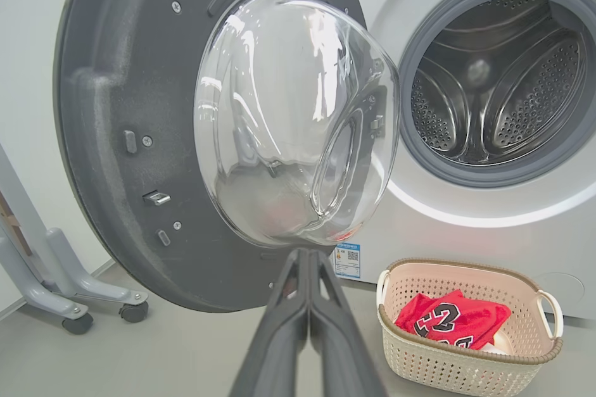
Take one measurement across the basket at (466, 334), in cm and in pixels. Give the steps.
Physical size ≈ 25.4 cm
Edge pixels: (458, 392), (476, 264)
Size in pixels = √((476 − 458)² + (392 − 264)²) = 129 px
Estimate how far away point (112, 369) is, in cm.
53.7
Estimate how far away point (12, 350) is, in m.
0.550
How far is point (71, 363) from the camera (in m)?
0.541
